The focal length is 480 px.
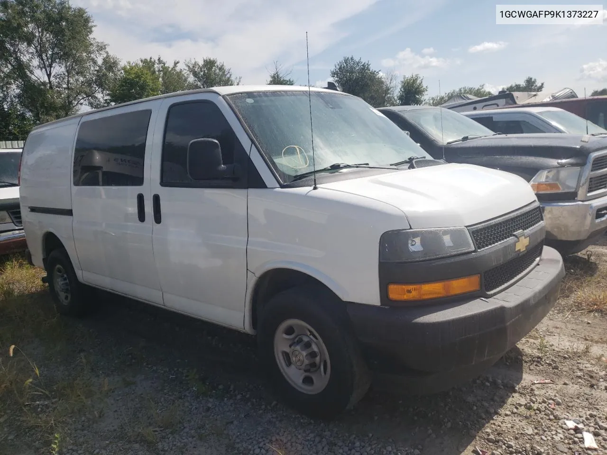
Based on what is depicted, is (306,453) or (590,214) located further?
(590,214)

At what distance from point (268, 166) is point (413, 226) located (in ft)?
3.42

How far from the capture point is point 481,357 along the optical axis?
249cm

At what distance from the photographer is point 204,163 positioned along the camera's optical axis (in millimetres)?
2982

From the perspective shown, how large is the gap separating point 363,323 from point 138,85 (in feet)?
107

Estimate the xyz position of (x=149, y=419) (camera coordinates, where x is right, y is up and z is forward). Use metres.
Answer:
(-1.01, -1.26, 3.14)

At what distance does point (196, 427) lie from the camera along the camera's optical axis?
3.00 metres

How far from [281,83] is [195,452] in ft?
13.2

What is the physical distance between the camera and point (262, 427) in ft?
9.68

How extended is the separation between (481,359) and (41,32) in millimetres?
35501

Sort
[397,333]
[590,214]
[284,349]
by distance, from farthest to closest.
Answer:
1. [590,214]
2. [284,349]
3. [397,333]

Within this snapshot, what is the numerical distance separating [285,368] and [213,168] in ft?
4.37

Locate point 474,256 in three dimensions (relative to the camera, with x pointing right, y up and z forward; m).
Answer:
(0.89, -0.15, 2.51)

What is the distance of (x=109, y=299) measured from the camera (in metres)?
5.62

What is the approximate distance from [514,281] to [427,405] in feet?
3.11

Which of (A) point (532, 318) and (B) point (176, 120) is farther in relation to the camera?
(B) point (176, 120)

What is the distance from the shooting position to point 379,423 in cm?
289

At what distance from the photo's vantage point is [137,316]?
514 centimetres

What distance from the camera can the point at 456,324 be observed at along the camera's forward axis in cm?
237

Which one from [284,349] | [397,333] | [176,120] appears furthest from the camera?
[176,120]

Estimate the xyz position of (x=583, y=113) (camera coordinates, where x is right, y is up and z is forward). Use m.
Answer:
(6.44, 2.61, 11.02)

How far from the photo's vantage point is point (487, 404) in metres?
2.97

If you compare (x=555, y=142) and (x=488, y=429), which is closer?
(x=488, y=429)
